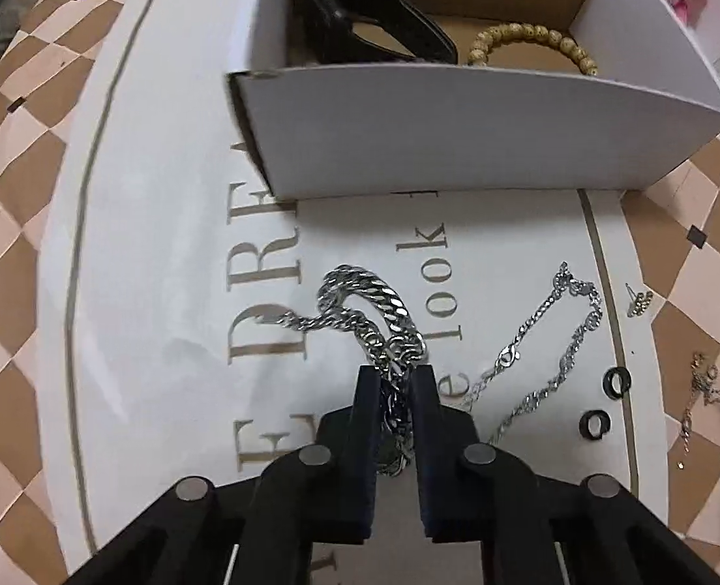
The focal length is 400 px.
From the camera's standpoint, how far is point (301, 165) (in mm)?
126

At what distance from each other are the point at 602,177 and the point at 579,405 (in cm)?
9.9

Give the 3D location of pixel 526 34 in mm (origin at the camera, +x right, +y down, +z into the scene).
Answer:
(90, -143, 173)

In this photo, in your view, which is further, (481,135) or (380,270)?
(380,270)

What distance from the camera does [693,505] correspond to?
12.2 centimetres

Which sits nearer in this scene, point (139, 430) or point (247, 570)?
point (247, 570)

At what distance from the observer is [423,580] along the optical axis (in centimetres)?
11.7

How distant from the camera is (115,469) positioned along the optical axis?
0.122 m

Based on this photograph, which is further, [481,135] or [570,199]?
[570,199]

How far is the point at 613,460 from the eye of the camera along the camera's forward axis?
12.9cm

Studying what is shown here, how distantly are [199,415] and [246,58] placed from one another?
0.374 ft

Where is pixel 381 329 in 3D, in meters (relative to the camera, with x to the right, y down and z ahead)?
(0.007, 0.013, 0.139)

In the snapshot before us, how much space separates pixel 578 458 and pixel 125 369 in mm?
177

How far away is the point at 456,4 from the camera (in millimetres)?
171

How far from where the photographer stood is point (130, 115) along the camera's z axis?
6.24 inches

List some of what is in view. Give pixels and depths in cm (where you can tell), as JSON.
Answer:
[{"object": "wooden bead bracelet", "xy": [536, 35]}, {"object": "earring", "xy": [641, 302], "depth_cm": 14.5}, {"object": "thin silver chain", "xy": [580, 337]}, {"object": "thick silver curb chain", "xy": [370, 309]}, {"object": "black band", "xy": [377, 25]}, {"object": "open cardboard box", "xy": [481, 136], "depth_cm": 11.5}]

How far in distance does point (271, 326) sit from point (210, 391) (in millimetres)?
32

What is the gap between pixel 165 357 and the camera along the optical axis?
13.4cm
